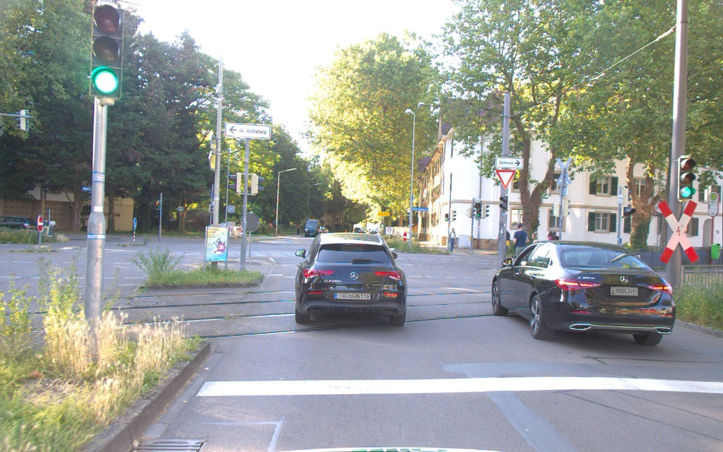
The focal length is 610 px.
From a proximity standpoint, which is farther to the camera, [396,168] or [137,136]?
[396,168]

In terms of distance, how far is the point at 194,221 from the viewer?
78.3 meters

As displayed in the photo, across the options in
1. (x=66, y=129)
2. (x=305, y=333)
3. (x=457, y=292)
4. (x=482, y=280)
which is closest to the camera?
(x=305, y=333)

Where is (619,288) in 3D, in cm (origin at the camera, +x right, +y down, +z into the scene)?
(313, 79, 756)

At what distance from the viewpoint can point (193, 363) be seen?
620 cm

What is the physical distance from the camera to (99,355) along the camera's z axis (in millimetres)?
5749

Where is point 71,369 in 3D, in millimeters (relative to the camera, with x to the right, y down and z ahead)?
(-2705, 1282, 5562)

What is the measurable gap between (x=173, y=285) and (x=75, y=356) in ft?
26.3

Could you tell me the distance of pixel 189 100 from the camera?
173 ft

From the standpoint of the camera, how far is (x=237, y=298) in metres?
12.5

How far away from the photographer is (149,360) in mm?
5698

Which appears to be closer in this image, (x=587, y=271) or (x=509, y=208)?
(x=587, y=271)

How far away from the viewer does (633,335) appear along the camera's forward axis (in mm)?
7983

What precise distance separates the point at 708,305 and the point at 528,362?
5.65 metres

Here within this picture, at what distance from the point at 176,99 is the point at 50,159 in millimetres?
10991

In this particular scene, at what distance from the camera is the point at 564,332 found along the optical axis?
8464 mm

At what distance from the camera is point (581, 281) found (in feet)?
26.4

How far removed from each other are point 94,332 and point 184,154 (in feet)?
160

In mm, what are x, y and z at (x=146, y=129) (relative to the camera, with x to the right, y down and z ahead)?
(-17772, -7121, 48830)

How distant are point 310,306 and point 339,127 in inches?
1854

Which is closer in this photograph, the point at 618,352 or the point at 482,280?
the point at 618,352

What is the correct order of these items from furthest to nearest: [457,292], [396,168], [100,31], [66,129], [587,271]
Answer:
[396,168]
[66,129]
[457,292]
[587,271]
[100,31]

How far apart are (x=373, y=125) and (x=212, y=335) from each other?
47132 mm
